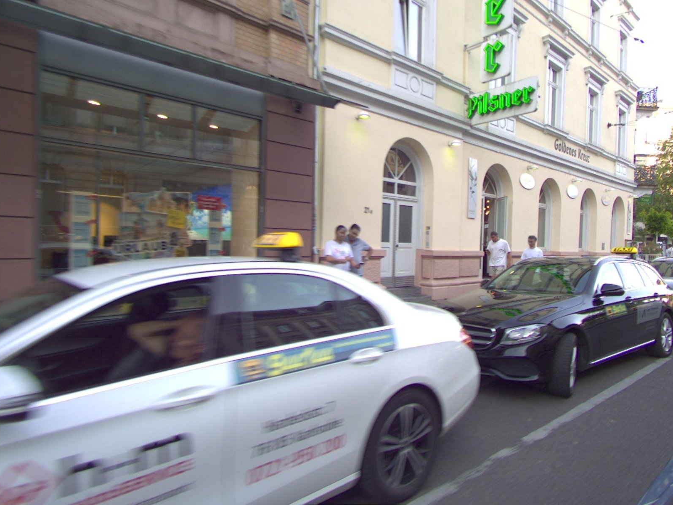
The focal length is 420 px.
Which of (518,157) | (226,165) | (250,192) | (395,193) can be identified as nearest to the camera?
(226,165)

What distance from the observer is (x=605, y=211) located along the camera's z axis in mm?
17747

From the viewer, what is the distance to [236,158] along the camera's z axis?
7988 mm

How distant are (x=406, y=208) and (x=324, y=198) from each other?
2946 millimetres

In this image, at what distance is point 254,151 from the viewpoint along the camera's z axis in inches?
293

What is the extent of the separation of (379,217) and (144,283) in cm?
764

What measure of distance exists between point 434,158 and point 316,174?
11.6 ft

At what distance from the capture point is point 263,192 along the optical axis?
23.7 ft

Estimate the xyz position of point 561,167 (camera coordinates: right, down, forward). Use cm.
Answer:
(824, -298, 1494)

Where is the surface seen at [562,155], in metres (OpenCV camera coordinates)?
(8.04, -3.34, 14.54)

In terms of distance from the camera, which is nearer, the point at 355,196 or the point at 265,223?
the point at 265,223

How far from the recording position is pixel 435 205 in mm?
10428

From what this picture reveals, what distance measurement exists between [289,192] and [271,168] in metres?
0.51

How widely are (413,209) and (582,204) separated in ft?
31.7

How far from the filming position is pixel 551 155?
14074 mm

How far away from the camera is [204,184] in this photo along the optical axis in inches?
449

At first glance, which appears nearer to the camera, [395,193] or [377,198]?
[377,198]

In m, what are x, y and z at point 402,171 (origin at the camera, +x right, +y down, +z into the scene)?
(1.91, -2.26, 11.93)

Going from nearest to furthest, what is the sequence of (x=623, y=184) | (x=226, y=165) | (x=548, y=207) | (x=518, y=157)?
(x=226, y=165) < (x=518, y=157) < (x=548, y=207) < (x=623, y=184)

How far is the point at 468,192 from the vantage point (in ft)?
37.3

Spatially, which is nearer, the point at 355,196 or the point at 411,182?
the point at 355,196

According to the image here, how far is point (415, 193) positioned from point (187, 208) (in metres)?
5.83

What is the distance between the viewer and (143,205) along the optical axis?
676cm
